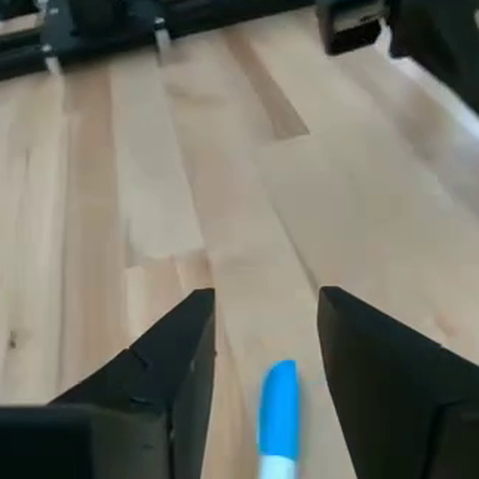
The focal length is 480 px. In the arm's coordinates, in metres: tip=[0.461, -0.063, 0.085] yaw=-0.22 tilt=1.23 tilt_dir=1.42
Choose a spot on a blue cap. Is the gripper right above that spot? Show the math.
Blue cap: pixel (279, 408)
Where the gripper would land: (305, 471)
Error right in the image ≈ -0.007 m
Error up in the image ≈ 0.021 m
Image right, in the arm's axes = (cos(yaw), sin(yaw)) = (cos(-0.22), sin(-0.22)) = (0.976, -0.218)
Image up, in the arm's axes = (-sin(yaw), cos(yaw)) = (0.218, 0.976)
Move = error right × image right + error up × image up = -0.007 × (0.976, -0.218) + 0.021 × (0.218, 0.976) = (-0.002, 0.022) m
Goal = tip + move = (0.461, -0.063) + (-0.002, 0.022) = (0.459, -0.041) m
Length of the move = √((-0.002)² + 0.022²) = 0.022 m
Lined up (within 0.02 m)? 0.022 ≥ 0.02, so no
